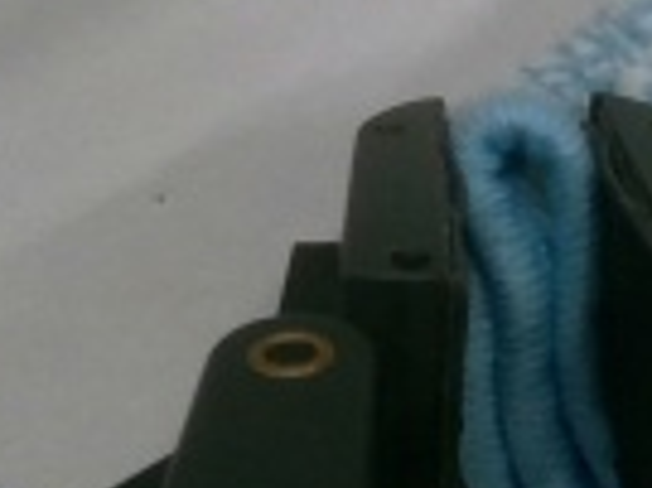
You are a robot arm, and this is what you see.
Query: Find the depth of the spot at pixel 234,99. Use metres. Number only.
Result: 0.118
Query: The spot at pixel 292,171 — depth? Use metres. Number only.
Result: 0.116
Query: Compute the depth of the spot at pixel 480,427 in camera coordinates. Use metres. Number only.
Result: 0.089
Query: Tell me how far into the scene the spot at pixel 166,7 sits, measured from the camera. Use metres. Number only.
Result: 0.121
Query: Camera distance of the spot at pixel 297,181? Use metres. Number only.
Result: 0.116
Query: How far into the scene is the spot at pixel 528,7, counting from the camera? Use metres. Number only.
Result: 0.128
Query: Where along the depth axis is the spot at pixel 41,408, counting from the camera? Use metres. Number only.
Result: 0.104
